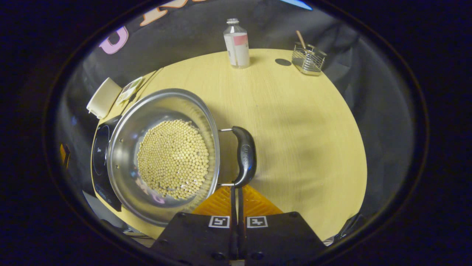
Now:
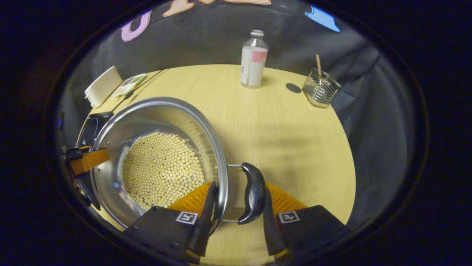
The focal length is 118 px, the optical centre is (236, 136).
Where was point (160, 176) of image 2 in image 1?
[171, 158]
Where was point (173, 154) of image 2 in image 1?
[180, 136]
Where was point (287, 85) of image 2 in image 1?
[276, 60]
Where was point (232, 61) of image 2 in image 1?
[219, 48]
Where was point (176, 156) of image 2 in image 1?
[182, 137]
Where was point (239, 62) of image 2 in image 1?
[225, 49]
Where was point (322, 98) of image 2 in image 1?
[311, 66]
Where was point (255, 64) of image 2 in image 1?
[239, 46]
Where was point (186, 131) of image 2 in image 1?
[188, 114]
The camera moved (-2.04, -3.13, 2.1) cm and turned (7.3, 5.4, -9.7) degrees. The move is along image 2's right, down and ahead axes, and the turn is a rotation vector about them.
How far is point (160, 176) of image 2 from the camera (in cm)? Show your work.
In image 1: (171, 158)
Lens distortion: too large to triangulate
Depth ≈ 17.2 cm
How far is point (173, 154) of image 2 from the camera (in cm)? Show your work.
In image 1: (180, 136)
Lens distortion: too large to triangulate
Depth ≈ 19.5 cm
